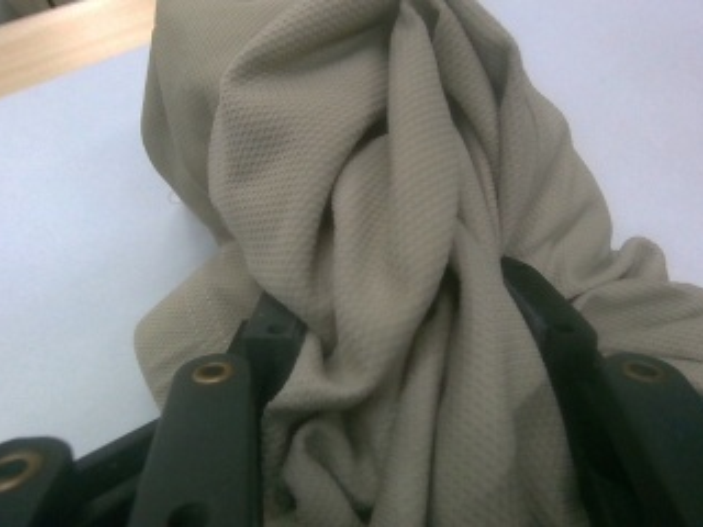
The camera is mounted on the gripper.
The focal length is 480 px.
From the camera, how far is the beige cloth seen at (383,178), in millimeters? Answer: Approx. 81 millimeters.
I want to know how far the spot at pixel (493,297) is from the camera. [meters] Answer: Approx. 0.077 meters.
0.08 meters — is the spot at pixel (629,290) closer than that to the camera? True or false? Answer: False.
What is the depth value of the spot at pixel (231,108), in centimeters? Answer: Approx. 7.8 centimeters.
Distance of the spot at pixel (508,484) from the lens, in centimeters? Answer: Approx. 6.8 centimeters.
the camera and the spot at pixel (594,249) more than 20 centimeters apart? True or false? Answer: False.
